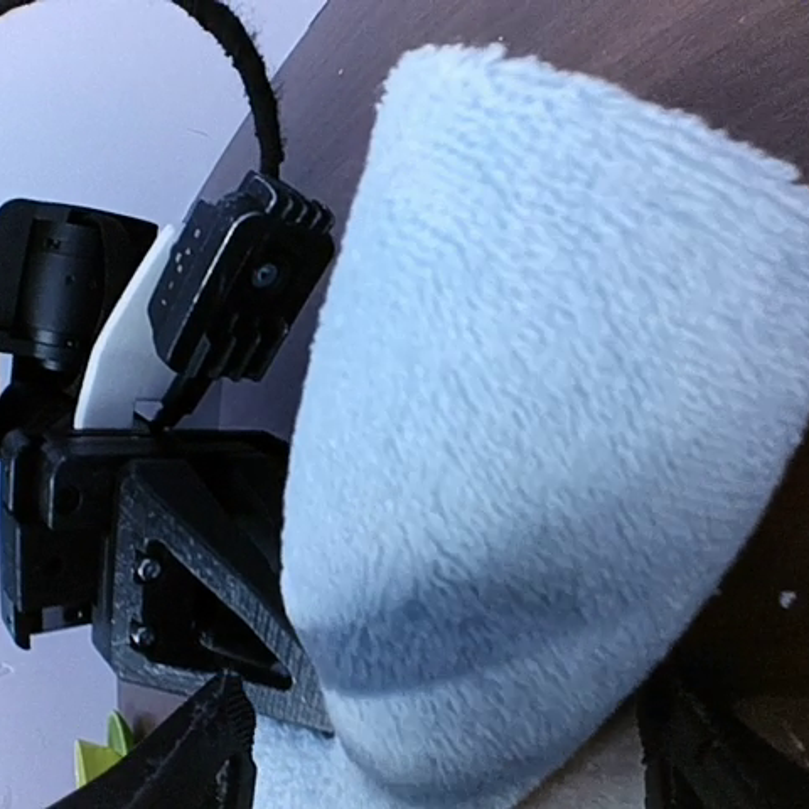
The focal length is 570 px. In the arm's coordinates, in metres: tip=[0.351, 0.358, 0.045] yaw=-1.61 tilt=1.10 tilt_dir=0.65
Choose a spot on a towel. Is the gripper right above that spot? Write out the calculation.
Towel: at (592, 302)
Where the gripper would land: (447, 707)
Gap right in the image: about 0.052 m
Gap up in the image: about 0.050 m
Image right, in the arm's axes = (cos(yaw), sin(yaw)) = (cos(-1.61), sin(-1.61)) = (-0.039, -0.999)
Image up, in the arm's axes = (-sin(yaw), cos(yaw)) = (0.999, -0.039)
Move = gap right * image right + gap up * image up = 0.052 * (-0.039, -0.999) + 0.050 * (0.999, -0.039) = (0.048, -0.054) m
Goal = tip + move = (0.351, 0.358) + (0.048, -0.054) = (0.399, 0.304) m
Length of the move = sqrt(0.048^2 + (-0.054)^2) = 0.072 m
Lined up (within 0.02 m)? 0.072 >= 0.02, so no
